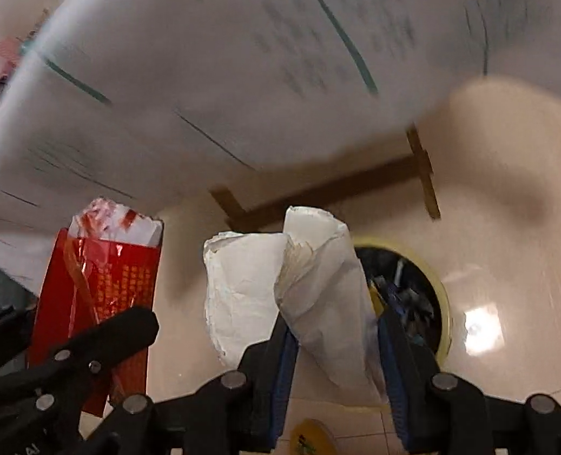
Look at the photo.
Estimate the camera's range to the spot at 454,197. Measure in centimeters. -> 61.8 centimetres
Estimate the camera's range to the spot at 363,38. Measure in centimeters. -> 15.0 centimetres
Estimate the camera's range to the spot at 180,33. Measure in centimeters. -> 13.8 centimetres
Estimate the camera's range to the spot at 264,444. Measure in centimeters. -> 6.6 centimetres
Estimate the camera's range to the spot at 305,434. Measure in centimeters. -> 60.5 centimetres
